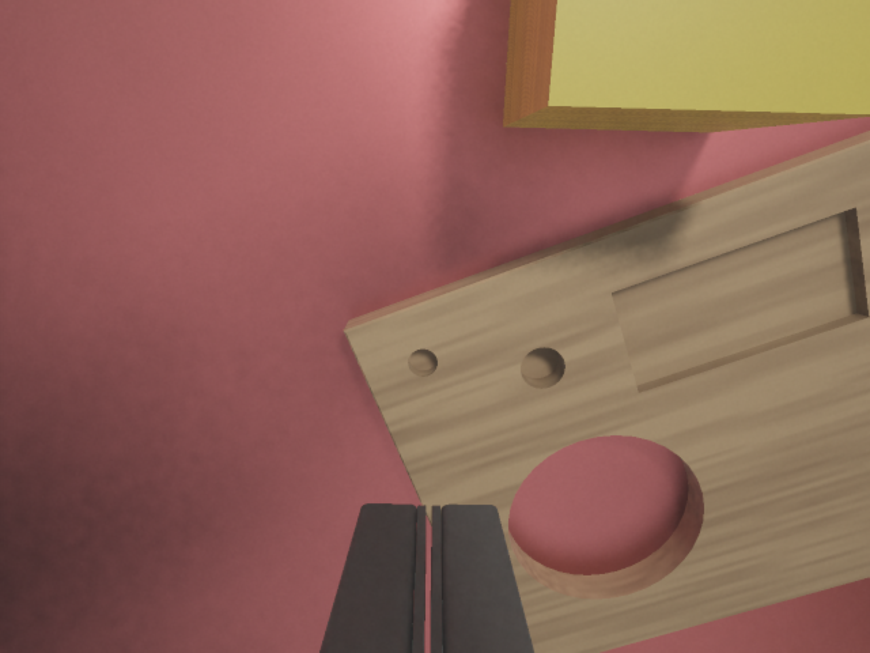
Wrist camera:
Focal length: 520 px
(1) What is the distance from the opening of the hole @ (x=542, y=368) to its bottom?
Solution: 0.6 cm
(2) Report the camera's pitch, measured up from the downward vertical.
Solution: 18 deg
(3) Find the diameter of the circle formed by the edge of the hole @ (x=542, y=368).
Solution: 1.0 cm
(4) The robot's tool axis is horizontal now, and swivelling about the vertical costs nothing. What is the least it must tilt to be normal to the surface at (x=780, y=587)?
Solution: 90 deg
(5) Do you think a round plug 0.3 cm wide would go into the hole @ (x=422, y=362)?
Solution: Yes
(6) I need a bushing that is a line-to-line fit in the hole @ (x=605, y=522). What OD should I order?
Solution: 4.8 cm
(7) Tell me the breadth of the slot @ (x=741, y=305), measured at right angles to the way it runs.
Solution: 2.5 cm
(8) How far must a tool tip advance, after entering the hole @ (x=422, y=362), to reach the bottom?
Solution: 0.4 cm
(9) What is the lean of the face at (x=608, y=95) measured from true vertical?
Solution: 90 deg
